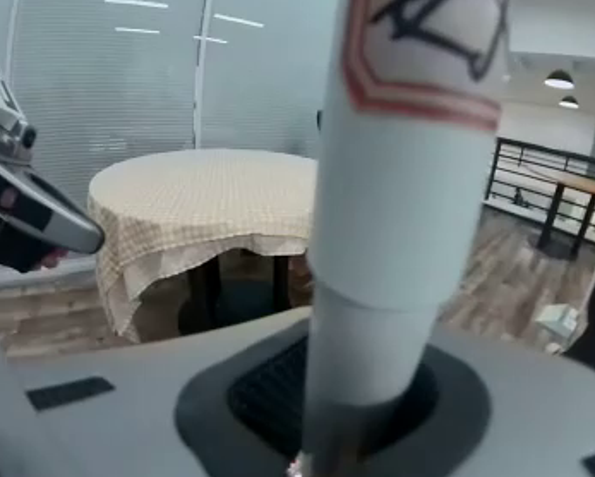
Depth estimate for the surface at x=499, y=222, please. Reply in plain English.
Around 2.47 metres.
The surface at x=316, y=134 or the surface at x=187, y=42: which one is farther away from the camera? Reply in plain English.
The surface at x=316, y=134, it's more distant.
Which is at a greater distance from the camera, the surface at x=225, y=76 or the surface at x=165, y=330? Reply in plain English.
Farther: the surface at x=225, y=76
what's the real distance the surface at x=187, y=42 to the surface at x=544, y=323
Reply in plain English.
Close to 2.68 metres.
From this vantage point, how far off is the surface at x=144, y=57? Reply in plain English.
The camera is 1.15 metres from the surface at x=144, y=57.
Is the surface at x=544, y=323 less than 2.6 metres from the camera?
Yes.
